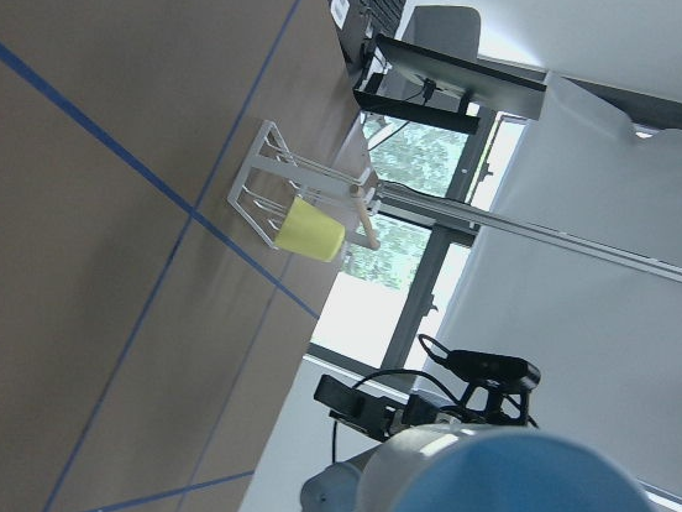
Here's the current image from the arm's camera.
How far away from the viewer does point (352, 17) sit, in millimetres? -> Approx. 1316 millimetres
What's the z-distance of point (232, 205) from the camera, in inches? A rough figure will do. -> Approx. 36 inches
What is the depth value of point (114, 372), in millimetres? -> Approx. 754 millimetres
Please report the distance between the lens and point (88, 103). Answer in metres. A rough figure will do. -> Approx. 0.53 metres
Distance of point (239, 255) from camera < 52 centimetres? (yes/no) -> No
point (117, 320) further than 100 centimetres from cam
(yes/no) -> No
